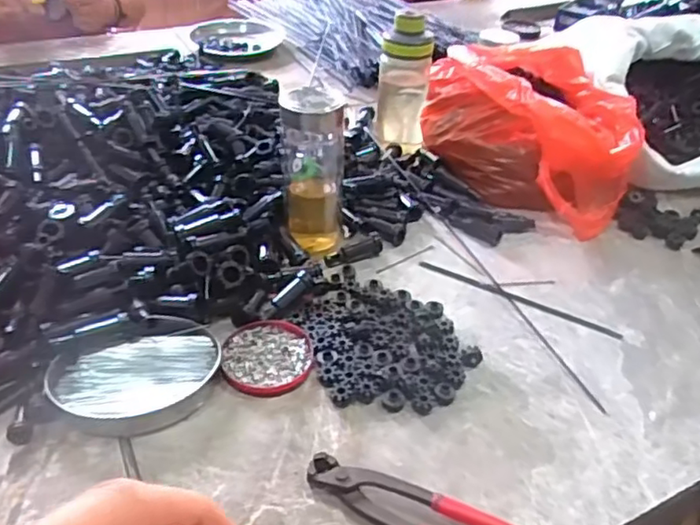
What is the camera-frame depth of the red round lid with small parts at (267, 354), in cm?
56.5
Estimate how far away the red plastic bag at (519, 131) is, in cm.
82.3
